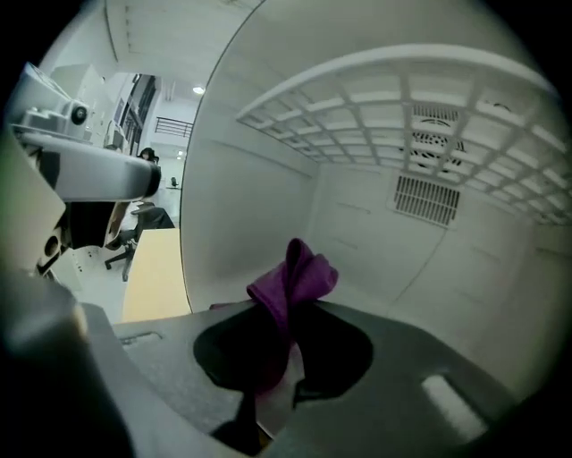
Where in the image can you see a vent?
[427,199]

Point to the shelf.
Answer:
(403, 97)

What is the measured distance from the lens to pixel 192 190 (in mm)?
113

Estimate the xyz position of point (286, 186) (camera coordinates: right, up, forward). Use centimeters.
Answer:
(-0.1, 6.3, 18.9)

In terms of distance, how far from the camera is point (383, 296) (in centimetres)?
16.5

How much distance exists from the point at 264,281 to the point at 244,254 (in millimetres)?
88

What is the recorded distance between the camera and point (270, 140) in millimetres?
147

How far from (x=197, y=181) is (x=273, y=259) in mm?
155

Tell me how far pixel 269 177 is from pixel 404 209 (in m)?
0.19

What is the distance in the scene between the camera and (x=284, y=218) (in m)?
0.21

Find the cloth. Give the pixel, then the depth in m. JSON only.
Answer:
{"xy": [294, 274], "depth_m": 0.096}

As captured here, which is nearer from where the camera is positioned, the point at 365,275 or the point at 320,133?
the point at 320,133

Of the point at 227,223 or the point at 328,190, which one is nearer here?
the point at 227,223

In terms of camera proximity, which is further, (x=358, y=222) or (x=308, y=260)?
(x=358, y=222)

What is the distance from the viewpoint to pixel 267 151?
15.0 cm

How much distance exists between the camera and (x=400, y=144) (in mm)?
87

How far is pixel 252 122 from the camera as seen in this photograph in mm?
121

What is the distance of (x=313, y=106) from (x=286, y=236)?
0.18 metres

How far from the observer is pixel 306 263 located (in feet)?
0.33

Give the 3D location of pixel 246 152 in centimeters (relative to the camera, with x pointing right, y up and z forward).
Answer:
(-4.5, 8.6, 13.4)
